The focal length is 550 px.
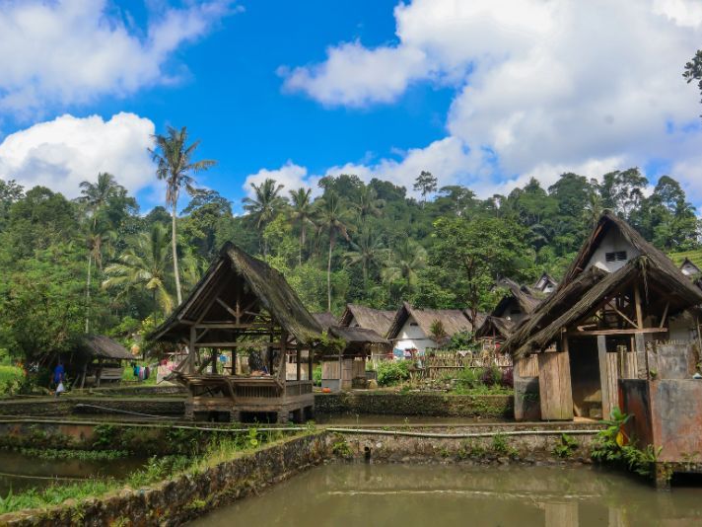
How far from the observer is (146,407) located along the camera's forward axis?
860 inches

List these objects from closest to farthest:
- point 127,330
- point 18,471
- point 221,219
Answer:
1. point 18,471
2. point 127,330
3. point 221,219

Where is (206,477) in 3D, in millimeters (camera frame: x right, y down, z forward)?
(-2215, 3278, 8484)

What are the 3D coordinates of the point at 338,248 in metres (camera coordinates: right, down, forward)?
(-1.64, -2.07, 74.30)

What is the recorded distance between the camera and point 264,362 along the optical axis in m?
32.2

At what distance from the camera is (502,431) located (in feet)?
40.9

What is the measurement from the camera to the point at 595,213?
71931mm

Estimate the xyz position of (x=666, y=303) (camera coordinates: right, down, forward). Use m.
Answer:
(9.06, 1.15, 15.63)

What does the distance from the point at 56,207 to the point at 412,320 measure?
137 ft

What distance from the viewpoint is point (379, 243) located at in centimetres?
6813

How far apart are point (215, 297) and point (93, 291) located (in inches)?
1336

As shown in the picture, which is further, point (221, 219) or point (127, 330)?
point (221, 219)

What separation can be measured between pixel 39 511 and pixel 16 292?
2392 cm

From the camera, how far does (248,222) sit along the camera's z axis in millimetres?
64752

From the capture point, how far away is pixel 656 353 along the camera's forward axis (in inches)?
414

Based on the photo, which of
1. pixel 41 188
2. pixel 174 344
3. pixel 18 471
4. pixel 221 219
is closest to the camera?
pixel 18 471

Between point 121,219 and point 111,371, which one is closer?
point 111,371

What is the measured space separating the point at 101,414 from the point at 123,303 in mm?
31160

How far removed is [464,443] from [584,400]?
188 inches

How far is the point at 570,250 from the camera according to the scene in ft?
242

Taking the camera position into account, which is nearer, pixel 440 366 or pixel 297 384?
pixel 297 384

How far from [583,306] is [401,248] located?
4400 centimetres

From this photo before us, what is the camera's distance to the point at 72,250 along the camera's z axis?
50.0m
